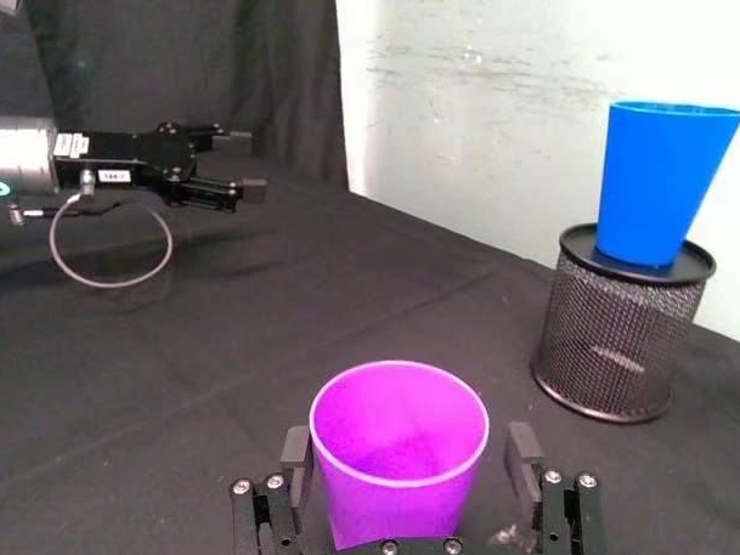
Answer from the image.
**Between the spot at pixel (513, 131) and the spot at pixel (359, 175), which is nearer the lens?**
The spot at pixel (513, 131)

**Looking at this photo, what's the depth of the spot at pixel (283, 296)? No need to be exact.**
42 cm

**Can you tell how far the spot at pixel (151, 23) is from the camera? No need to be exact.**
77 cm

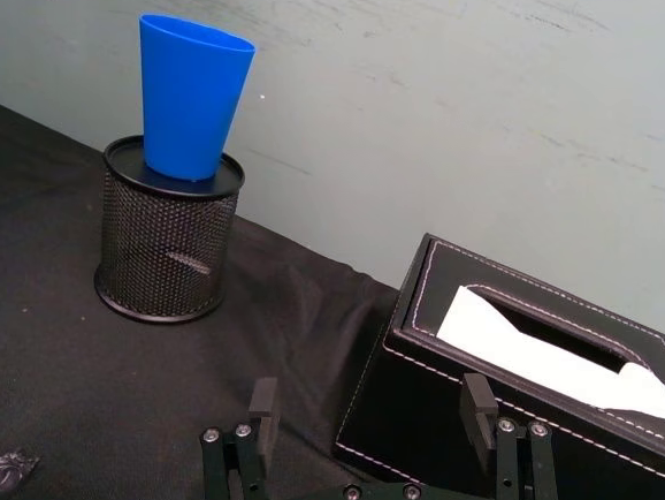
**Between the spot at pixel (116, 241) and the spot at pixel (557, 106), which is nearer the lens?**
The spot at pixel (116, 241)

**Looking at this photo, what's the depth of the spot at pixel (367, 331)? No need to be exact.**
35 cm

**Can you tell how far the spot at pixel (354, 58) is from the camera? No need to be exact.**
64 cm

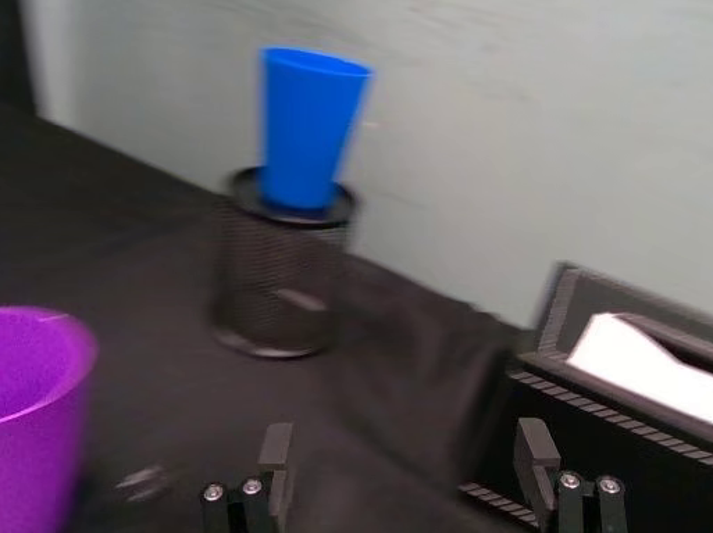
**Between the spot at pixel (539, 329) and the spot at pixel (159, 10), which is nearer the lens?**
The spot at pixel (539, 329)

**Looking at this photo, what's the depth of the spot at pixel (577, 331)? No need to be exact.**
25 cm

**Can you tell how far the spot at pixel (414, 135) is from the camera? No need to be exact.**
75 cm

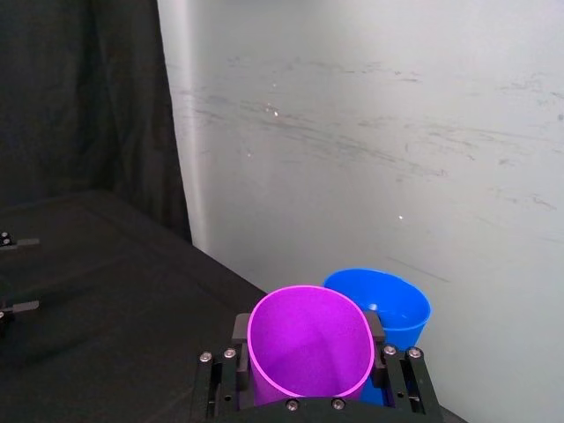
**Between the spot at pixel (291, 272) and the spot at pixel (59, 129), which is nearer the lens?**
The spot at pixel (59, 129)

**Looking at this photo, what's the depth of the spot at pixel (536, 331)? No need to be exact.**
54 cm

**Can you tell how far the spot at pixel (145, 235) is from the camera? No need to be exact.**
61 cm

